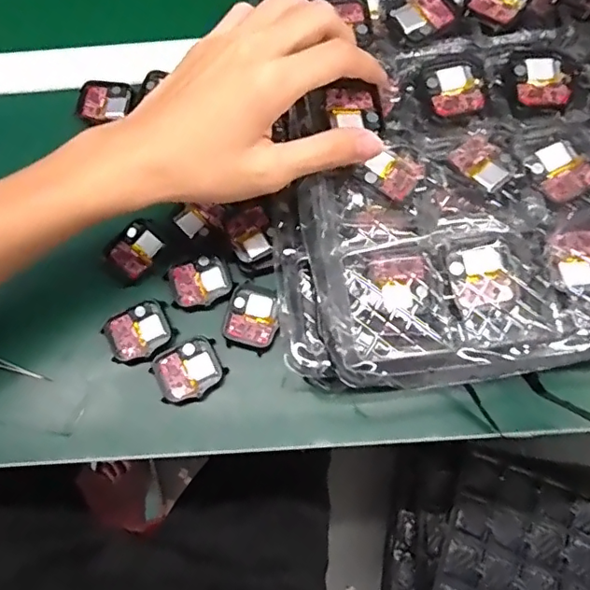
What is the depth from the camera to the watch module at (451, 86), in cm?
34.7
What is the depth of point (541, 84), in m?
0.34
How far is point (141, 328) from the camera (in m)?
0.39
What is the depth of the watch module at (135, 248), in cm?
40.4
